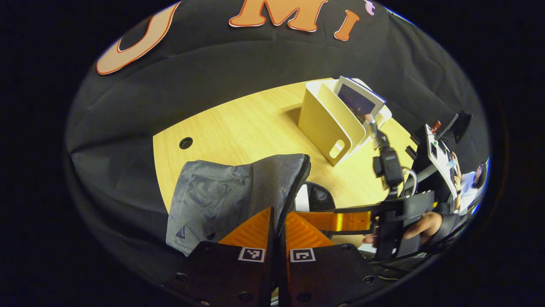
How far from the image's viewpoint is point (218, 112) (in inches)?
21.41

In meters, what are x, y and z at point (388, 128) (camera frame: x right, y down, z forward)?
(0.629, -0.156, 0.574)

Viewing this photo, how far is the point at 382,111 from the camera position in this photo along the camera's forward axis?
16.29 inches

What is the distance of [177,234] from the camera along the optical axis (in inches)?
9.25

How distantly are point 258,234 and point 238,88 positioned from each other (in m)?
0.604

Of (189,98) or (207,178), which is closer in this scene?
(207,178)

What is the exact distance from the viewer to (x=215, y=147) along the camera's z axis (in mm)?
447

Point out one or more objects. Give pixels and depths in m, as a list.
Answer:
- light wooden table (254,124): 0.514 m
- grey schoolbag (234,191): 0.335 m
- book (358,100): 0.353 m
- cream bookshelf (328,120): 0.362 m

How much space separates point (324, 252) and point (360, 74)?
3.070 ft

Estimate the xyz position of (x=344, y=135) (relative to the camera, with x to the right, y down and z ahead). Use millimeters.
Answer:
(186, -54, 334)

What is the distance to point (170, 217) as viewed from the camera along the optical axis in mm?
258

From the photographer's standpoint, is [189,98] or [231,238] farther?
[189,98]

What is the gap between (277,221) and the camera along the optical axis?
11.5 centimetres

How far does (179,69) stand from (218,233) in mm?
539

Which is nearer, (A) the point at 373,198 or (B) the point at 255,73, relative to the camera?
(A) the point at 373,198

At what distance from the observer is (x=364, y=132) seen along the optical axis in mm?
358

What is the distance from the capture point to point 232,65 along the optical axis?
403 millimetres

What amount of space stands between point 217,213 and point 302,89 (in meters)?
0.733
